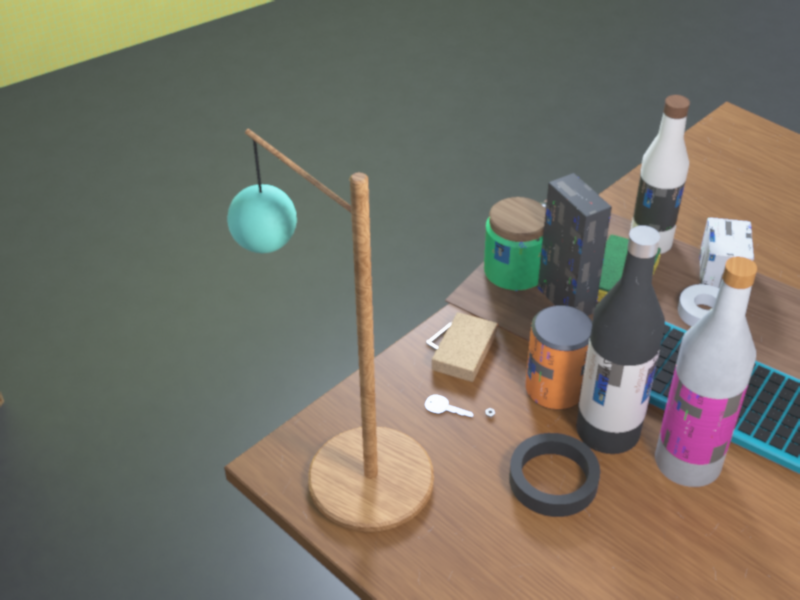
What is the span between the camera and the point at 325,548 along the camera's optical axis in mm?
1202

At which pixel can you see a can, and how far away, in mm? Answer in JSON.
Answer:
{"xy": [557, 356], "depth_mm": 1276}

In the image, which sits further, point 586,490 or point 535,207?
point 535,207

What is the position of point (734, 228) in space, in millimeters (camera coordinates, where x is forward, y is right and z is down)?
(1481, 447, -95)

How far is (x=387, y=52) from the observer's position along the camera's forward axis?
338.2cm

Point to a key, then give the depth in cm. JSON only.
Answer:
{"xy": [442, 406], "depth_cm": 134.4}

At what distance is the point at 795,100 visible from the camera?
317.5cm

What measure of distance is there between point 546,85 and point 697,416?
2.198 m

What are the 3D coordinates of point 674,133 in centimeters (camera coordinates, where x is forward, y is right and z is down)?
(142.3, 35.2, -21.4)

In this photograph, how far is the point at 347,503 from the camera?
1228mm

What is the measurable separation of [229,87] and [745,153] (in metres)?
1.887

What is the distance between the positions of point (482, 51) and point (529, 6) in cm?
32.1

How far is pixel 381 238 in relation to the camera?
274.6 centimetres

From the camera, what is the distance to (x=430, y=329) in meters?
1.444

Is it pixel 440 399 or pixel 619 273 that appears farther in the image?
pixel 619 273

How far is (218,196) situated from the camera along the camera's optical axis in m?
2.873

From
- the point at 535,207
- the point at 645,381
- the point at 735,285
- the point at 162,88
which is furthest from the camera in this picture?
the point at 162,88

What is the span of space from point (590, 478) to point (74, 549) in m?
1.221

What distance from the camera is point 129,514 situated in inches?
84.67
